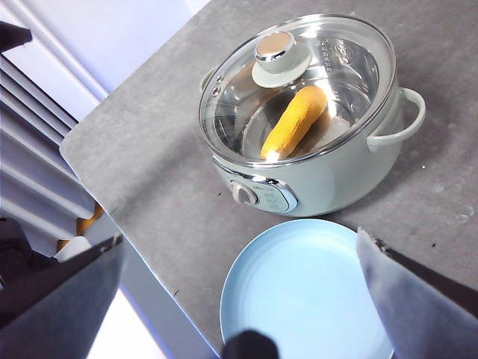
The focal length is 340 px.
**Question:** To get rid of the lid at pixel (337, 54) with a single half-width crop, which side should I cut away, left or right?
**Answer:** right

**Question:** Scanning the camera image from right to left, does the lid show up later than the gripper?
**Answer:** no

